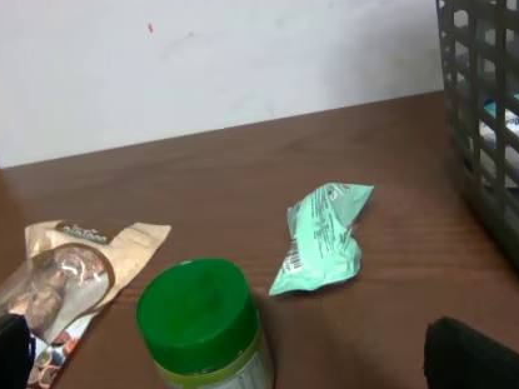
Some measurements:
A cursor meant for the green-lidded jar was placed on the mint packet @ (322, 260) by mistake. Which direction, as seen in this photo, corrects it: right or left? Left.
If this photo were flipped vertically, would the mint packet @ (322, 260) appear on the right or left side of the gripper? Right.
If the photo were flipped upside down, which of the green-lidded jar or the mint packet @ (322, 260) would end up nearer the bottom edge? The mint packet.
